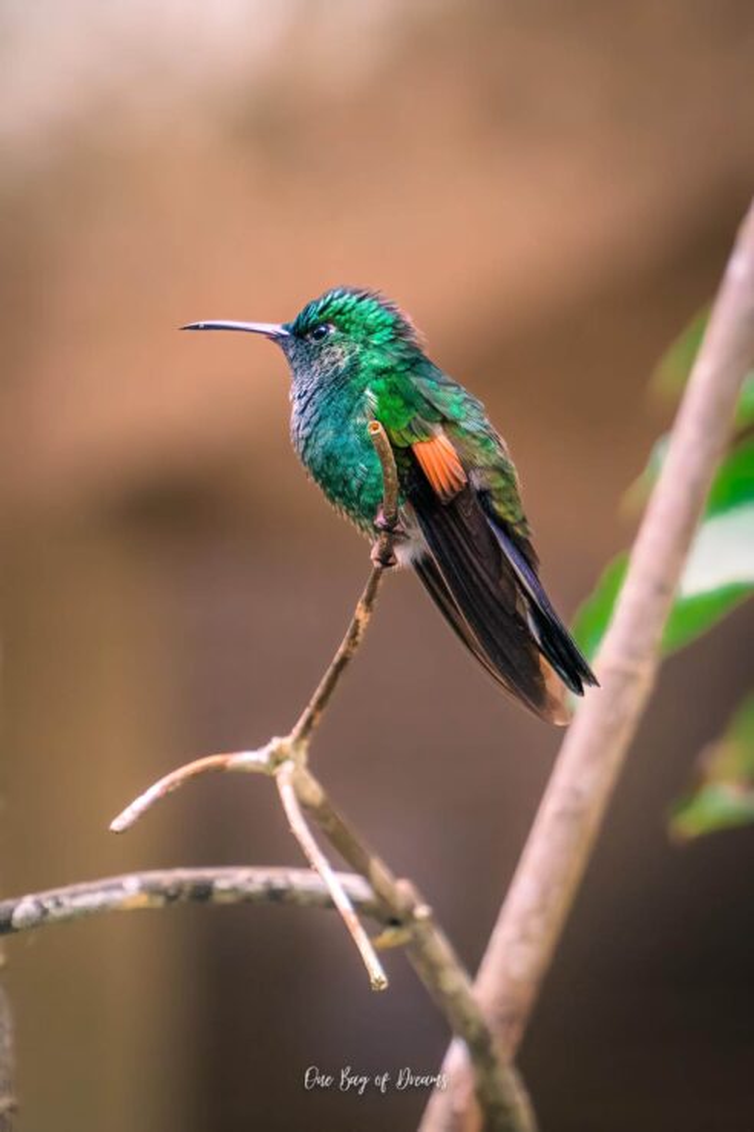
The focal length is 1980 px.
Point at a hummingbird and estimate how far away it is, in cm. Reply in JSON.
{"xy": [434, 483], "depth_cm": 32.8}
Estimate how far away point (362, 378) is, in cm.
33.6
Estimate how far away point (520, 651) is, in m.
0.31
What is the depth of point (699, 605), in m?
0.40
